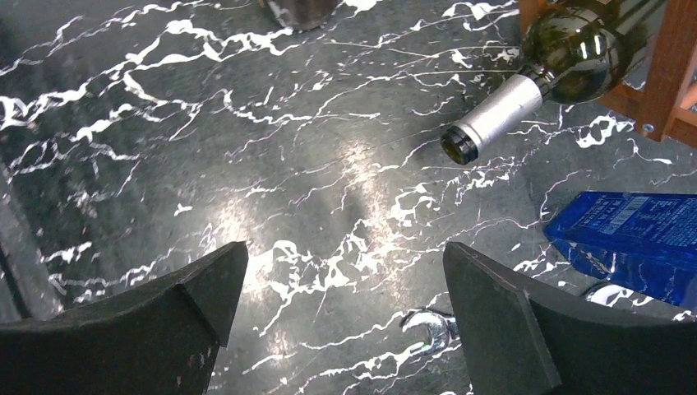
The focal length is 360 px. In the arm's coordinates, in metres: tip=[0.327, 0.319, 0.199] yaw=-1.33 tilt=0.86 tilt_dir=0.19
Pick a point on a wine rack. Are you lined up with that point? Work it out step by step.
Wine rack: at (657, 107)
Where the gripper would land if it went straight down: (332, 219)
Offset right in the image ≈ 0.213 m
Offset up in the image ≈ 0.079 m
Image right, in the arm's axes = (cos(yaw), sin(yaw)) = (cos(-1.33), sin(-1.33)) = (0.238, -0.971)
Image up, in the arm's axes = (-sin(yaw), cos(yaw)) = (0.971, 0.238)
Move = offset right · image right + offset up · image up = 0.213 · (0.238, -0.971) + 0.079 · (0.971, 0.238) = (0.127, -0.188) m
Target = tip + move = (0.327, 0.319) + (0.127, -0.188) = (0.454, 0.131) m
Length of the move = √(0.127² + (-0.188)²) = 0.227 m
Lined up (within 0.02 m)? 0.227 ≥ 0.02, so no
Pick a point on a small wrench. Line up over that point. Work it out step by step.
Small wrench: at (439, 322)
Where the gripper would land if it went straight down: (332, 219)
Offset right in the image ≈ 0.099 m
Offset up in the image ≈ -0.099 m
Image right, in the arm's axes = (cos(yaw), sin(yaw)) = (cos(-1.33), sin(-1.33)) = (0.238, -0.971)
Image up, in the arm's axes = (-sin(yaw), cos(yaw)) = (0.971, 0.238)
Move = offset right · image right + offset up · image up = 0.099 · (0.238, -0.971) + (-0.099) · (0.971, 0.238) = (-0.073, -0.120) m
Target = tip + move = (0.327, 0.319) + (-0.073, -0.120) = (0.254, 0.199) m
Length of the move = √((-0.073)² + (-0.120)²) = 0.140 m
Lined up to begin with (within 0.02 m)? 0.140 ≥ 0.02, so no
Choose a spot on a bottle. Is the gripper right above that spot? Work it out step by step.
Bottle: at (588, 37)
Where the gripper would land if it went straight down: (332, 219)
Offset right in the image ≈ 0.163 m
Offset up in the image ≈ 0.124 m
Image right, in the arm's axes = (cos(yaw), sin(yaw)) = (cos(-1.33), sin(-1.33)) = (0.238, -0.971)
Image up, in the arm's axes = (-sin(yaw), cos(yaw)) = (0.971, 0.238)
Move = offset right · image right + offset up · image up = 0.163 · (0.238, -0.971) + 0.124 · (0.971, 0.238) = (0.159, -0.129) m
Target = tip + move = (0.327, 0.319) + (0.159, -0.129) = (0.486, 0.190) m
Length of the move = √(0.159² + (-0.129)²) = 0.205 m
Lined up (within 0.02 m)? 0.205 ≥ 0.02, so no
